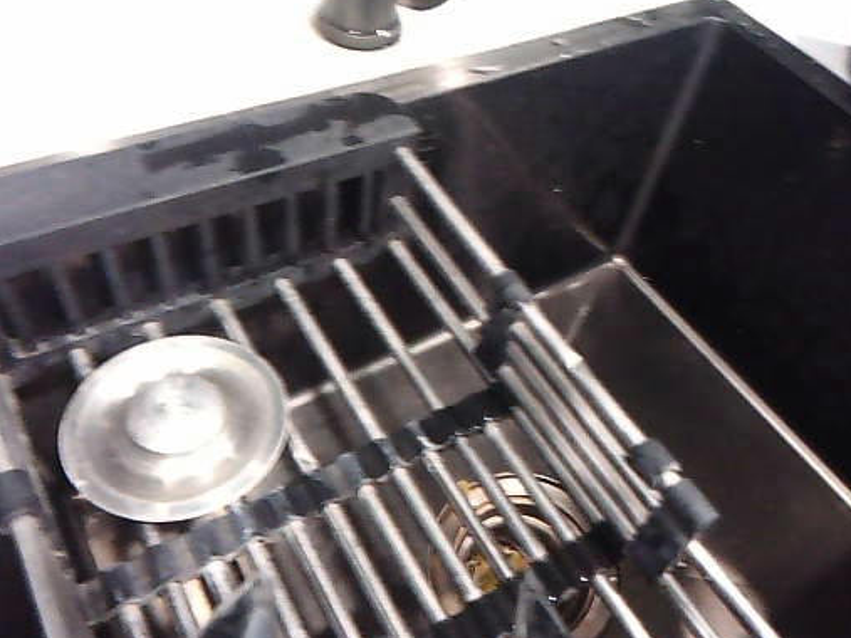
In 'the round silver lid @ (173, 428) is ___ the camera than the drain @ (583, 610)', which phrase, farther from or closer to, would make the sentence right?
closer to
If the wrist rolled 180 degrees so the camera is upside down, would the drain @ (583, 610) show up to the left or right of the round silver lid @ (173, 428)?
left
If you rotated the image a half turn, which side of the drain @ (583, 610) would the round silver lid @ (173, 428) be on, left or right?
right
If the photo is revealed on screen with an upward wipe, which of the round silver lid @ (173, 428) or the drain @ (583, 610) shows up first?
the drain
